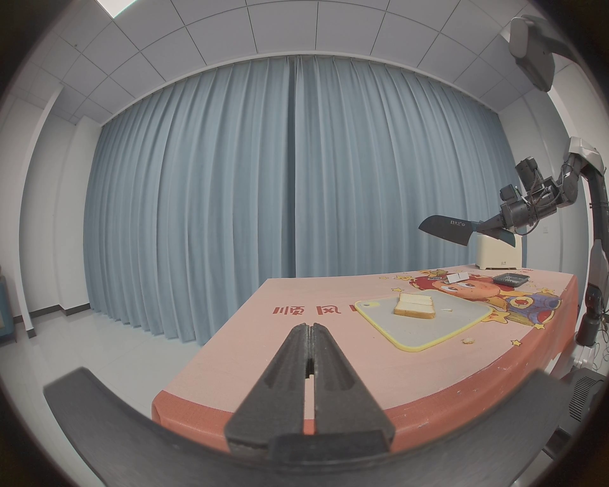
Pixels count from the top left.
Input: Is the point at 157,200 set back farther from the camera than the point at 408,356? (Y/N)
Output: Y
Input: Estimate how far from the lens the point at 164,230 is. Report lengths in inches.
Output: ~44.1 in
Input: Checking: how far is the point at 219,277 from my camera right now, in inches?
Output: ~44.6 in
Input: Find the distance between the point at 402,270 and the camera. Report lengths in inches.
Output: ~44.7 in
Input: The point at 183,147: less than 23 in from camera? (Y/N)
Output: N
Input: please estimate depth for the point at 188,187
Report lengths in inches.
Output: ~44.0 in
